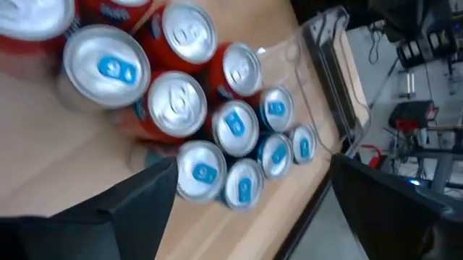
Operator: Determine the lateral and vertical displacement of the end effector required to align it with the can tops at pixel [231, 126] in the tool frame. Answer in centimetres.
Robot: Left: 1 cm, down: 2 cm.
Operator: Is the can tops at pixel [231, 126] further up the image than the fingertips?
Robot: Yep.
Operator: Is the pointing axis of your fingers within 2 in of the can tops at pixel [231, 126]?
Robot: Yep.
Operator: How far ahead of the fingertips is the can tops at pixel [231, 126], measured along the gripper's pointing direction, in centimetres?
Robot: Around 12 cm.
